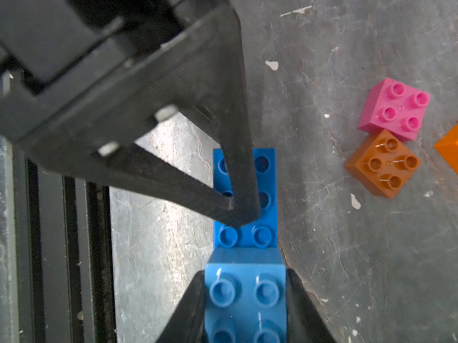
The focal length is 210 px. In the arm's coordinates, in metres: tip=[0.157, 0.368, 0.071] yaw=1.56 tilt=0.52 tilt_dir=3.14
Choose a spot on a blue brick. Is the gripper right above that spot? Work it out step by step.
Blue brick: at (246, 316)
Spot straight below the gripper: (245, 281)
Offset right in the picture ≈ 0.001 m
Offset up in the picture ≈ -0.004 m
Picture right, in the arm's axes = (cos(yaw), sin(yaw)) = (cos(1.56), sin(1.56)) = (0.011, 1.000)
Picture up, in the arm's axes = (-sin(yaw), cos(yaw)) = (-1.000, 0.011)
Move = offset right × picture right + offset up × picture up = 0.001 × (0.011, 1.000) + (-0.004) × (-1.000, 0.011) = (0.004, 0.001) m
Target = tip + move = (0.157, 0.368) + (0.004, 0.001) = (0.161, 0.369) m
Length of the move = √(0.004² + 0.001²) = 0.004 m
Lined up (within 0.02 m)? 0.004 < 0.02, so yes
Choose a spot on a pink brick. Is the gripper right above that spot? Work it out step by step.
Pink brick: at (396, 103)
Spot straight below the gripper: (245, 281)
Offset right in the picture ≈ 0.102 m
Offset up in the picture ≈ 0.090 m
Picture right, in the arm's axes = (cos(yaw), sin(yaw)) = (cos(1.56), sin(1.56)) = (0.011, 1.000)
Picture up, in the arm's axes = (-sin(yaw), cos(yaw)) = (-1.000, 0.011)
Move = offset right × picture right + offset up × picture up = 0.102 × (0.011, 1.000) + 0.090 × (-1.000, 0.011) = (-0.089, 0.103) m
Target = tip + move = (0.157, 0.368) + (-0.089, 0.103) = (0.068, 0.471) m
Length of the move = √((-0.089)² + 0.103²) = 0.136 m
Lined up (within 0.02 m)? 0.136 ≥ 0.02, so no
